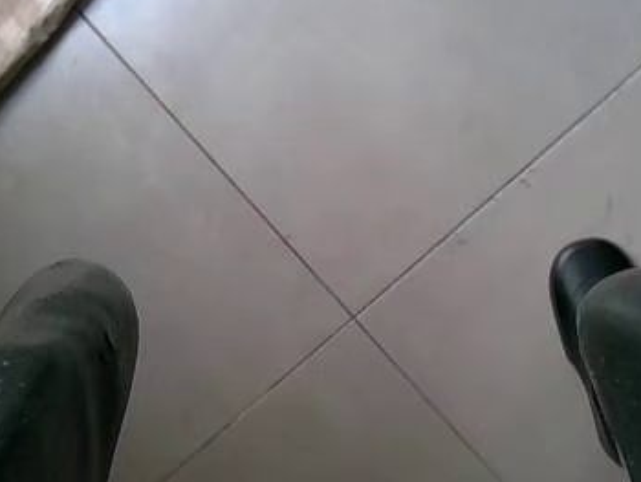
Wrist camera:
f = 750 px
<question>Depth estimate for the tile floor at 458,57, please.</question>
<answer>Approximately 0.625 m.</answer>
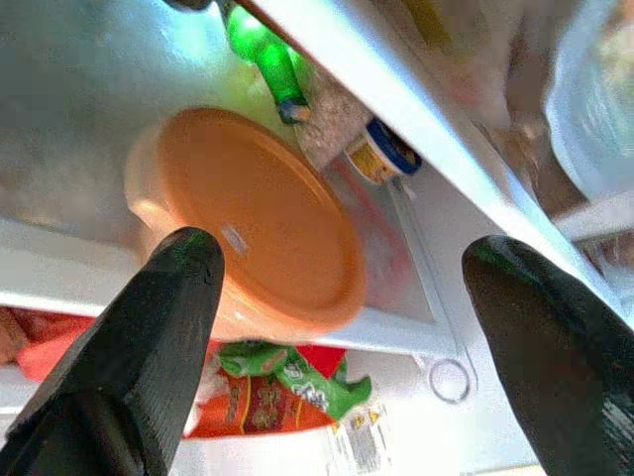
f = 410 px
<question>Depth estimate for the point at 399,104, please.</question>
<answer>Approximately 0.110 m.</answer>
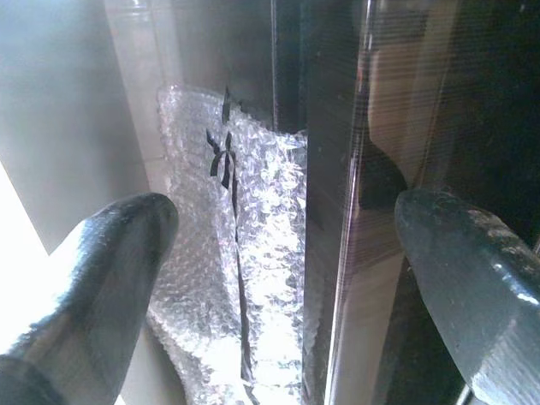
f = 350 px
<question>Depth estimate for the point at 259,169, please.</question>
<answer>Approximately 0.122 m.</answer>
